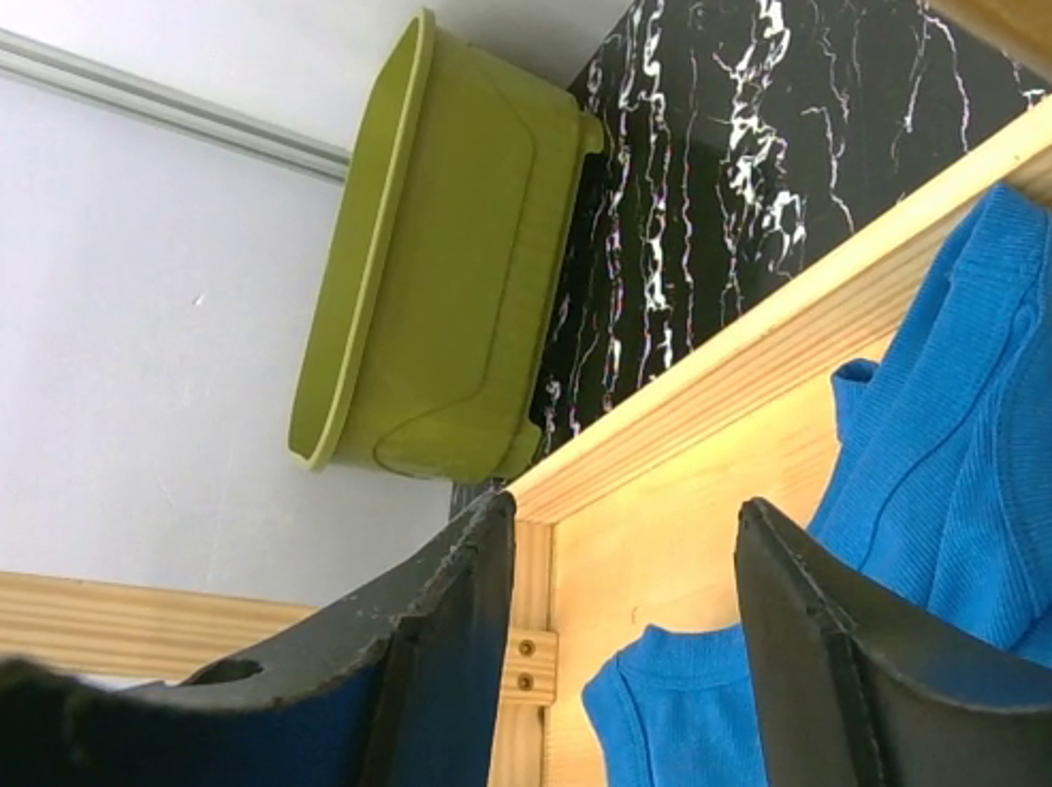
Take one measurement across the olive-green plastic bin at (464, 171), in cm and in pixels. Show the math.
Physical span ~ 33.9 cm
Edge pixels: (405, 473), (494, 58)
Apparent span = sqrt((494 - 405)**2 + (473 - 58)**2) = 424 px
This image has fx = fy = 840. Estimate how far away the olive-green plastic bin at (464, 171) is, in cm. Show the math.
Distance = focal length * physical span / apparent span = 840 * 33.9 / 424 = 67.2 cm
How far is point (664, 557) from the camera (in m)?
0.474
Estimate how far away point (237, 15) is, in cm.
75.1
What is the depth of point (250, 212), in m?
0.877
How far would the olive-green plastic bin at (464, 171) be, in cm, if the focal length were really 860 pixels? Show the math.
Distance = focal length * physical span / apparent span = 860 * 33.9 / 424 = 68.8 cm
